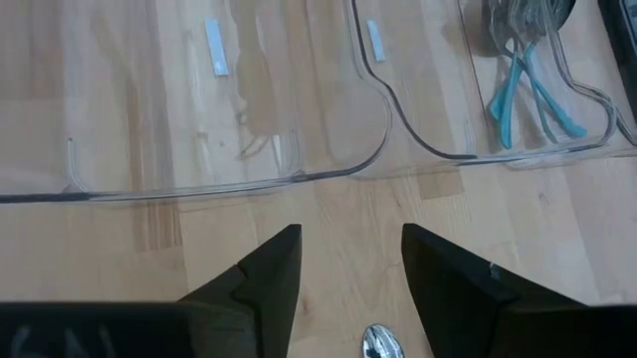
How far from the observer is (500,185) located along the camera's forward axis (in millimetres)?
301

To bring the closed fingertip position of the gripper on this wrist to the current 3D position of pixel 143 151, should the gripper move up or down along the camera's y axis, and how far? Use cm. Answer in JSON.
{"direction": "up", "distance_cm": 3.7}

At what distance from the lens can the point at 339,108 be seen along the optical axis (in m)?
0.257

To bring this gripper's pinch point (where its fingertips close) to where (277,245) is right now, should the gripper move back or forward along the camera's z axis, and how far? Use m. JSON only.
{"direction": "back", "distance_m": 0.023}

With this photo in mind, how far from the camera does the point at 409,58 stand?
0.291 m

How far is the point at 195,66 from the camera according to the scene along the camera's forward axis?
8.78 inches

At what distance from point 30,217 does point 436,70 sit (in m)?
0.321

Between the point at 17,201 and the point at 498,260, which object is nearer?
the point at 17,201

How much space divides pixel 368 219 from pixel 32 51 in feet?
0.795

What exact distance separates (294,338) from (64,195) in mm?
165

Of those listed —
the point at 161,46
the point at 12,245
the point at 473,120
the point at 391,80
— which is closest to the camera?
the point at 12,245

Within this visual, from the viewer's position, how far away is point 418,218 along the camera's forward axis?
0.862 feet

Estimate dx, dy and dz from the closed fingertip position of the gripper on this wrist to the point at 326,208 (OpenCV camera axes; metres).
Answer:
(-0.006, 0.002, 0.128)

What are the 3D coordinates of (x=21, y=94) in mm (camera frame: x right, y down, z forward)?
(-175, -50, 186)

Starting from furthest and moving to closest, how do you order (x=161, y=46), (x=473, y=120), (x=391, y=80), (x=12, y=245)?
(x=473, y=120), (x=391, y=80), (x=161, y=46), (x=12, y=245)

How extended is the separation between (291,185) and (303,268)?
59 mm

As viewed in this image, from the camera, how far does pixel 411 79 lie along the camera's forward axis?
0.942ft

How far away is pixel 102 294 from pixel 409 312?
20.6 centimetres

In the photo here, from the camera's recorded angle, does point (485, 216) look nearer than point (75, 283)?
No

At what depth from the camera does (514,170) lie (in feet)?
1.019

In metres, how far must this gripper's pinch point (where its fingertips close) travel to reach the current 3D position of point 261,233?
0.121

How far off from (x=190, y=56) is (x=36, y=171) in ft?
0.381

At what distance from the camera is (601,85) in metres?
0.390

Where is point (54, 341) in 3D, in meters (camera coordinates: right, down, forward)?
(-0.030, 0.018, 0.035)

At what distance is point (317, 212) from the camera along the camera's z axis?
23.4cm

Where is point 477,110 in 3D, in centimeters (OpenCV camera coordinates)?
(15.0, -6.7, 30.8)
